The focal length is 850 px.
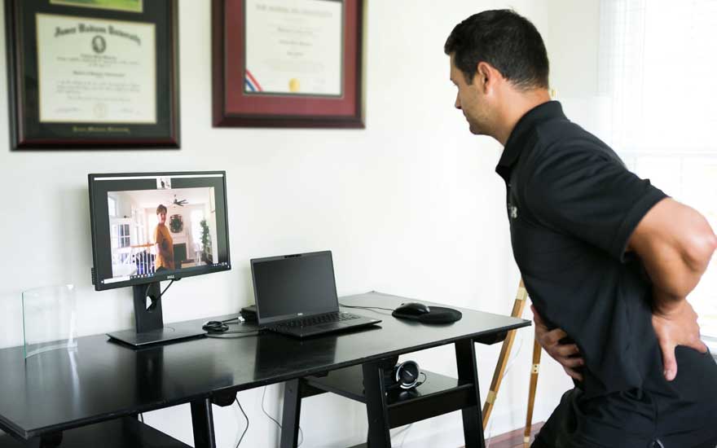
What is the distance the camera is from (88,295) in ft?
8.53

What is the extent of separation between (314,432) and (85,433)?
3.57 ft

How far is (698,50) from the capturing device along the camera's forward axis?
343 centimetres

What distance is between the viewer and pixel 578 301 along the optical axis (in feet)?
5.59

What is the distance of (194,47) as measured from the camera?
275 cm

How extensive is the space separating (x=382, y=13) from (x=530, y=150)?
1690 millimetres

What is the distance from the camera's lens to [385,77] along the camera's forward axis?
3291mm

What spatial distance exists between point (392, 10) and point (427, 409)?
5.00 feet

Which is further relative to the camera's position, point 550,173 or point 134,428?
point 134,428

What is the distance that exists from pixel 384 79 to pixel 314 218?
0.62 meters

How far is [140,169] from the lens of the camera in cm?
267

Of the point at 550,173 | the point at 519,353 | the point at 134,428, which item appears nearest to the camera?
the point at 550,173

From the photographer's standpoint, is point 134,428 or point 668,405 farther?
point 134,428

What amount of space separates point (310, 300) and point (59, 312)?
80 centimetres

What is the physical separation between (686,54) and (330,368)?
2.16 meters

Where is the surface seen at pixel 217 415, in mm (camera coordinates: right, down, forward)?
(-481, 657, 2912)

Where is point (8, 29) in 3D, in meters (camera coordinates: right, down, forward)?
(-0.97, -0.54, 2.37)

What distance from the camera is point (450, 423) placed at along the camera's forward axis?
366 cm

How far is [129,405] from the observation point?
1881mm

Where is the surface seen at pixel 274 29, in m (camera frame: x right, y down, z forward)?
(-0.29, -0.67, 2.93)

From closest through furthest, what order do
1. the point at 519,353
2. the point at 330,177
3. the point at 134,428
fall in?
the point at 134,428, the point at 330,177, the point at 519,353

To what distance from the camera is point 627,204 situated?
151 centimetres
